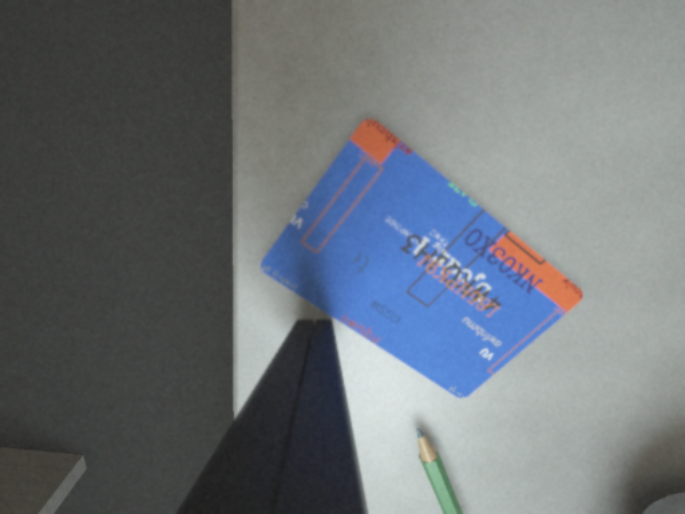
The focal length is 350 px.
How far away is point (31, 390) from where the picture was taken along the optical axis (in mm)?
980

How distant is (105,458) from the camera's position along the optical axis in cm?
108.4

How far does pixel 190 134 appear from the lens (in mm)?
708

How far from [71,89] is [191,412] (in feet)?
2.758

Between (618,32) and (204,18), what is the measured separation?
0.735 meters

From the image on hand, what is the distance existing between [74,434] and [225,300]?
68.9cm

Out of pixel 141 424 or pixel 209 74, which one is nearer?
pixel 209 74

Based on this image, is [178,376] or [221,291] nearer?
[221,291]

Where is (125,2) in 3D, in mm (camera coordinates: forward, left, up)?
(623, 385, 451)

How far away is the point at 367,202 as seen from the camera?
0.320 ft

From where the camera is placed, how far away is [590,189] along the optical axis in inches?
3.78

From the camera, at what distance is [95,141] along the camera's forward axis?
716mm

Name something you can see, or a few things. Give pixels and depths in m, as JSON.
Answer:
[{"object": "card", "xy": [416, 265], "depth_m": 0.105}, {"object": "pencil", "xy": [438, 477], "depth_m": 0.132}]

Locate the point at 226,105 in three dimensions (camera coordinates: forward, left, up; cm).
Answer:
(68.6, 22.6, 29.6)

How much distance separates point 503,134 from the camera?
9.1 centimetres

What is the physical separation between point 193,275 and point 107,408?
1.744 ft

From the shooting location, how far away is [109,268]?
82.8 centimetres

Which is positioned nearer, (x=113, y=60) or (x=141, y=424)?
(x=113, y=60)
